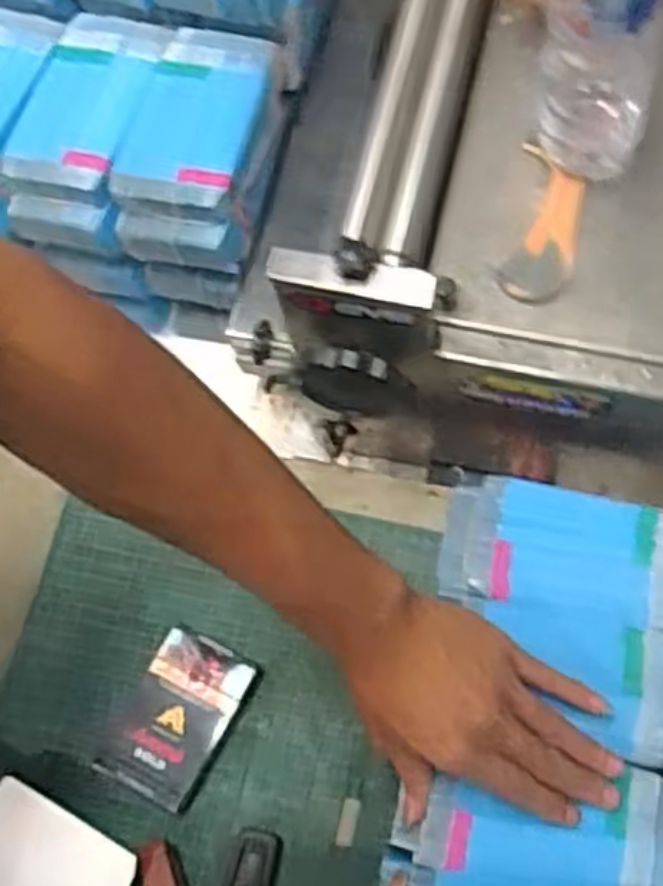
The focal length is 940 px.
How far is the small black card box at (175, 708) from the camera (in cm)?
59.7
